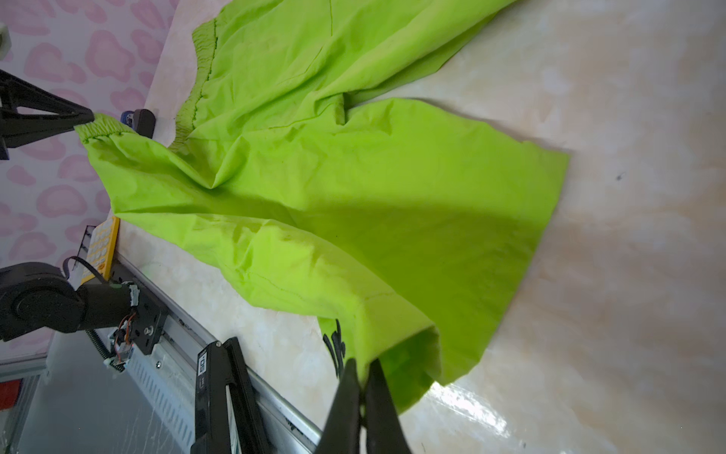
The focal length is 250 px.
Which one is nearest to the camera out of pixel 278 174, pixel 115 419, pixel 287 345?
pixel 287 345

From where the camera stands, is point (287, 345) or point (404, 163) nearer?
point (404, 163)

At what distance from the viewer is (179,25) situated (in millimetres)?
535

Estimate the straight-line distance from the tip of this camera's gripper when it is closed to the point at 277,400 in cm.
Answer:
22.0

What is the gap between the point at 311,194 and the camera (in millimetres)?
264

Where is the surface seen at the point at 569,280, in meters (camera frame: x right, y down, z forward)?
(0.139, 0.033, 0.169)

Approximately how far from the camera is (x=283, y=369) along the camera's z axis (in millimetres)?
265

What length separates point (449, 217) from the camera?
205 millimetres

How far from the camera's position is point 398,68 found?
8.55 inches

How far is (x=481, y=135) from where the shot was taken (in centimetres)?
19.8

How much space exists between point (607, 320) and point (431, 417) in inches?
5.24

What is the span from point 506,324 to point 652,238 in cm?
9.8

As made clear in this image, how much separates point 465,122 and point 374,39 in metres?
0.139

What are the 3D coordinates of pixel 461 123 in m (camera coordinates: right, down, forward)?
(0.082, -0.079, 0.205)

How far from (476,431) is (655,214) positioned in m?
0.174

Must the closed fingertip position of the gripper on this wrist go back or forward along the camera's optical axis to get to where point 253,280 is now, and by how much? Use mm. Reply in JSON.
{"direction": "forward", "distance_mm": 91}

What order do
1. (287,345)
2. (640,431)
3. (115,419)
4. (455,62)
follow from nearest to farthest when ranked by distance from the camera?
(640,431), (455,62), (287,345), (115,419)

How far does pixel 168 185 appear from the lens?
0.297 meters

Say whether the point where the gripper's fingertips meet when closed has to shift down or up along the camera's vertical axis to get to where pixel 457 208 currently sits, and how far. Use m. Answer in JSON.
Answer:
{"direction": "up", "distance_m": 0.065}

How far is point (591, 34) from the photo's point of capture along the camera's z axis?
0.186 metres

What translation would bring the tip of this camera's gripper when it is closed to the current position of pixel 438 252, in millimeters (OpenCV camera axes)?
(64, -31, 109)

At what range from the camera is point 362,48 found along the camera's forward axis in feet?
0.897

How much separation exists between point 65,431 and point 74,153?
50.9cm

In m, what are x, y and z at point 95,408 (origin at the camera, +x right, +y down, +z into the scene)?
(-0.445, 0.283, 0.425)

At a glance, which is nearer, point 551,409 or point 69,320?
point 551,409

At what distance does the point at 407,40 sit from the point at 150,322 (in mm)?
477

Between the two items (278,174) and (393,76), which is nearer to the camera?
(393,76)
